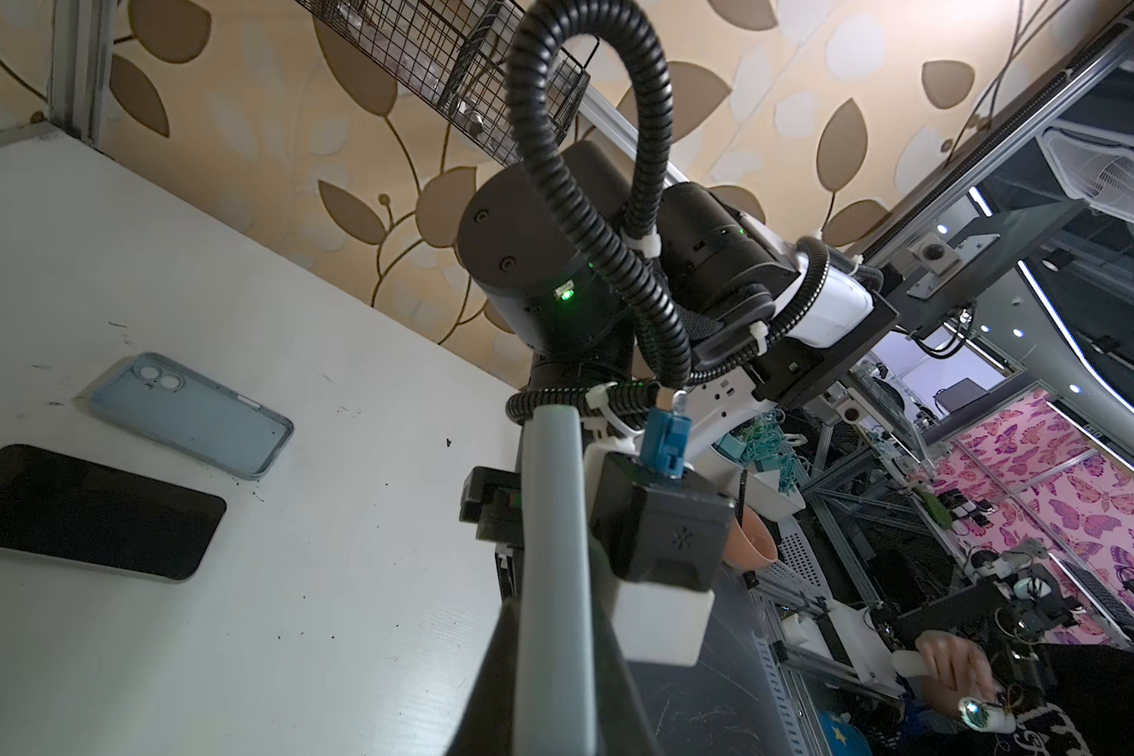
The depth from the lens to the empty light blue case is 41.6 centimeters.
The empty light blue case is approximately 7.8 centimeters in width.
